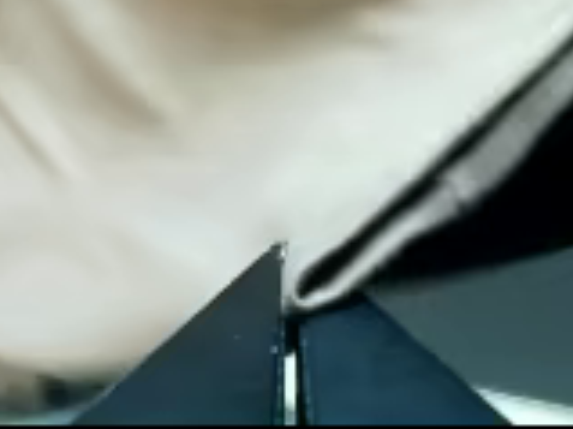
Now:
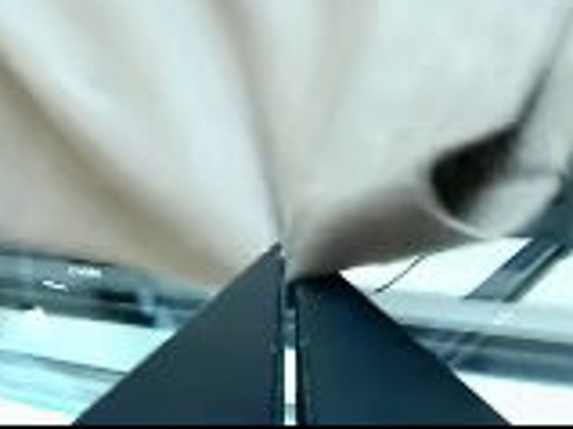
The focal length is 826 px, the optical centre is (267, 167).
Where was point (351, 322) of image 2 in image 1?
on the gripper
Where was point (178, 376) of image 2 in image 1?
on the gripper
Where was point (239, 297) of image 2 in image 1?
on the gripper
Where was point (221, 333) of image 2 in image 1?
on the gripper
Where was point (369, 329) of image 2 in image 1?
on the gripper
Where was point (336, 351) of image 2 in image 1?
on the gripper
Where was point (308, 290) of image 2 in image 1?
on the gripper
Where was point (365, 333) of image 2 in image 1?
on the gripper
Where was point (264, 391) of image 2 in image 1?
on the gripper
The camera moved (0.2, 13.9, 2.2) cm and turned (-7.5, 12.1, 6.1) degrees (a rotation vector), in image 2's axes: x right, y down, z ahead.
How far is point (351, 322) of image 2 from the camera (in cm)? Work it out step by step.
Match in image 1: it moves with the camera, so can't triangulate
Estimated depth ≈ 12.7 cm
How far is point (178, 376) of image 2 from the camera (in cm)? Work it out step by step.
Match in image 1: it moves with the camera, so can't triangulate
Estimated depth ≈ 10.9 cm
